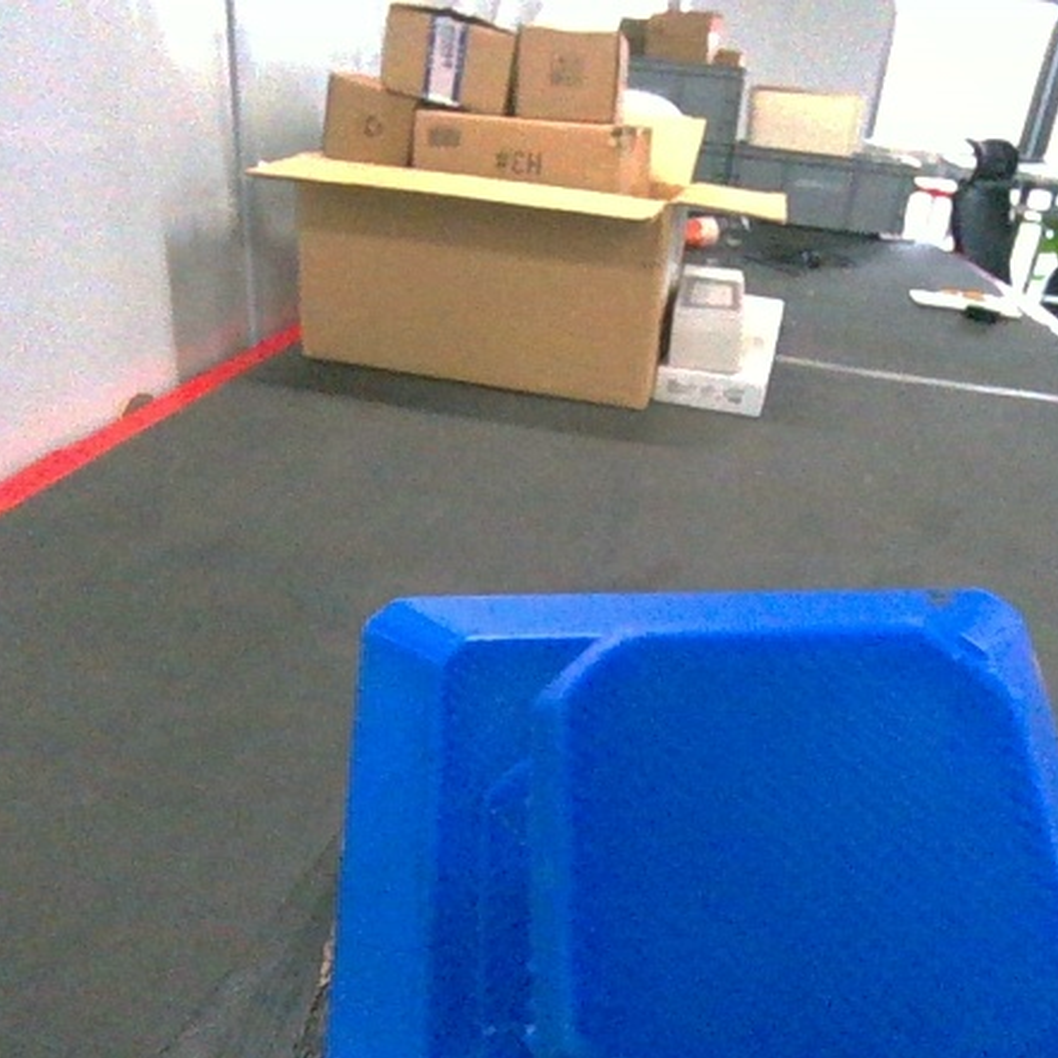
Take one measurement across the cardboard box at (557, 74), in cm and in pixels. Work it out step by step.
Real size ≈ 13.2 cm
Edge pixels: (515, 70), (627, 81)
Apparent size = sqrt((627 - 515)^2 + (81 - 70)^2) = 113 px
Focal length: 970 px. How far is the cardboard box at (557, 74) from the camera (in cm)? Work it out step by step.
Depth = focal length * real size / apparent size = 970 * 13.2 / 113 = 113.3 cm
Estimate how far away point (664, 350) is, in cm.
126.3
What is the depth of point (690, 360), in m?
1.245
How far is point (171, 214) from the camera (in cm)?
109.5
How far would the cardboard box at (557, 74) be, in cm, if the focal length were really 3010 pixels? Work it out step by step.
Depth = focal length * real size / apparent size = 3010 * 13.2 / 113 = 351.6 cm
